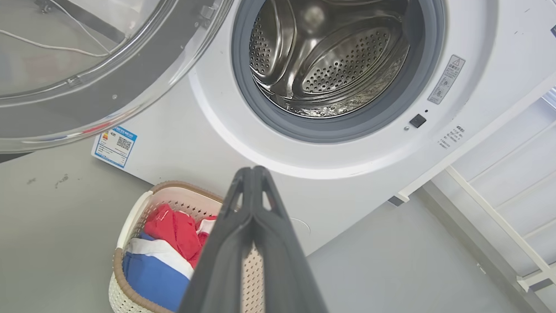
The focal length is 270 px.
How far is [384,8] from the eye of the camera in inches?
29.04

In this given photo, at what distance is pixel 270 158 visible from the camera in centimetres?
58.5

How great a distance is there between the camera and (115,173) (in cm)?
62.3

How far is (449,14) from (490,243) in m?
1.988

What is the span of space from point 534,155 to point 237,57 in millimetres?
1976

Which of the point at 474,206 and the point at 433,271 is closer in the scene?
the point at 433,271

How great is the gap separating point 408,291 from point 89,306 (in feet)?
3.289

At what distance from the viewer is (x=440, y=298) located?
107.9cm

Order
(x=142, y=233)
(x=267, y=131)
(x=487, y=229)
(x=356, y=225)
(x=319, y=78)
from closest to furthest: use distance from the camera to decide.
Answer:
1. (x=142, y=233)
2. (x=267, y=131)
3. (x=319, y=78)
4. (x=356, y=225)
5. (x=487, y=229)

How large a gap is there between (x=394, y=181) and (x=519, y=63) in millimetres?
291

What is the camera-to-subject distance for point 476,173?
183.2cm

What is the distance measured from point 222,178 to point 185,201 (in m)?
0.097

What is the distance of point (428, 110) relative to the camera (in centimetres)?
51.0

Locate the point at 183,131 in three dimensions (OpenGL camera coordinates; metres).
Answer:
(-0.189, 0.050, -0.535)

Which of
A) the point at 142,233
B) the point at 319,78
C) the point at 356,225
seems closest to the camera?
the point at 142,233

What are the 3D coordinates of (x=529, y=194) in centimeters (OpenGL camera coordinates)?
(153.2, -23.4, -166.4)

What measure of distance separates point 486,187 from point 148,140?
2.074 metres

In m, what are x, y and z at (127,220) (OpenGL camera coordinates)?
(-0.223, -0.095, -0.390)

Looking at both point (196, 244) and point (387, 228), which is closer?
point (196, 244)

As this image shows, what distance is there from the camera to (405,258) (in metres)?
1.135

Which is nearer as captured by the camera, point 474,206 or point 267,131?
point 267,131

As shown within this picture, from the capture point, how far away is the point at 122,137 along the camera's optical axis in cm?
55.3

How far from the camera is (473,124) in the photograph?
19.70 inches
